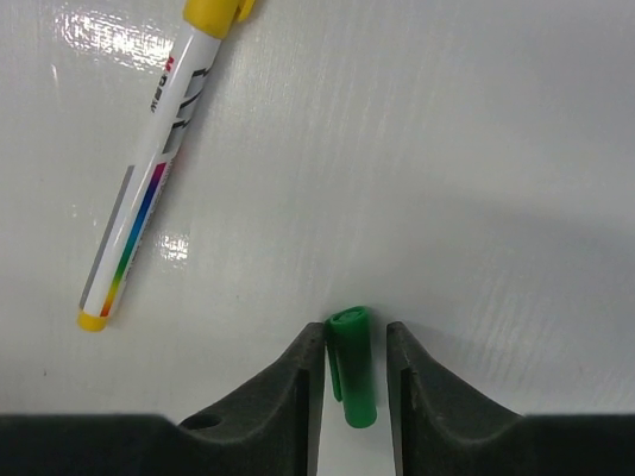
Question: Scanning the photo from the right edge inward, does the green cap seen at (346, 330) show up later than the yellow cap seen at (212, 11)?
a. yes b. no
Answer: b

Question: Does the yellow cap seen at (212, 11) sit sideways between the green cap seen at (346, 330) and the image's left edge?
a. yes b. no
Answer: a

